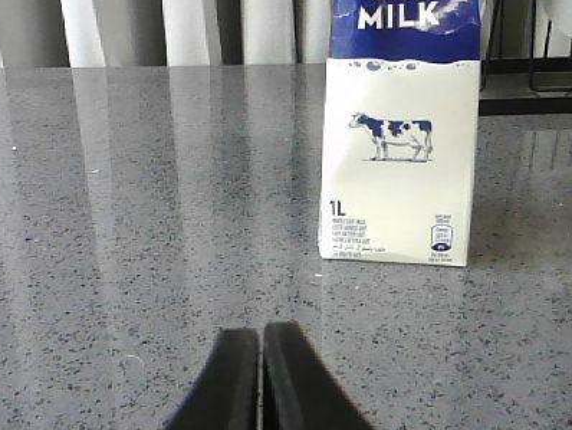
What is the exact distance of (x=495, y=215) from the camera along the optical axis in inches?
16.31

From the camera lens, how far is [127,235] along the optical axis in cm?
40.3

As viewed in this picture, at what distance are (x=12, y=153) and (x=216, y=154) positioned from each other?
15.5 centimetres

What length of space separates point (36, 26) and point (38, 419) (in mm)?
602

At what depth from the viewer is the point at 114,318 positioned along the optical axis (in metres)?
0.328

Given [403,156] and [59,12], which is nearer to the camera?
[403,156]

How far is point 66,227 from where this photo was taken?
0.415 metres

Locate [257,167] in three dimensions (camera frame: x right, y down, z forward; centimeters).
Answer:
(-2.0, -3.3, 49.0)

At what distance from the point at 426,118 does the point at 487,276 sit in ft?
0.292

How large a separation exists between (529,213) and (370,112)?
146mm

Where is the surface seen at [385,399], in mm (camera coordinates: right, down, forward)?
(38, 71, 275)

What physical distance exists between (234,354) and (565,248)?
31.6 centimetres

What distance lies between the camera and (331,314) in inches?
12.85

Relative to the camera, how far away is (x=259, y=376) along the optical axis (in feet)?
0.335

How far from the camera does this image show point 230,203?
43.8cm

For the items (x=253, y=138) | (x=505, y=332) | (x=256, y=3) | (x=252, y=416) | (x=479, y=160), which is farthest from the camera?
(x=256, y=3)

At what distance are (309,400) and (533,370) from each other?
0.226m

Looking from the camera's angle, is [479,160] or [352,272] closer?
[352,272]

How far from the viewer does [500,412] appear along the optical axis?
10.53 inches

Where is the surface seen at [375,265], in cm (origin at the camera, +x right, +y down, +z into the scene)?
(4.6, 2.6, 36.5)

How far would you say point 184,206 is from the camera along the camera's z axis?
1.431 ft

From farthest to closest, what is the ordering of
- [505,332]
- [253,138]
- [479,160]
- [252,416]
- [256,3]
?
1. [256,3]
2. [253,138]
3. [479,160]
4. [505,332]
5. [252,416]

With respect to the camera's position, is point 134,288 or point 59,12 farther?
point 59,12
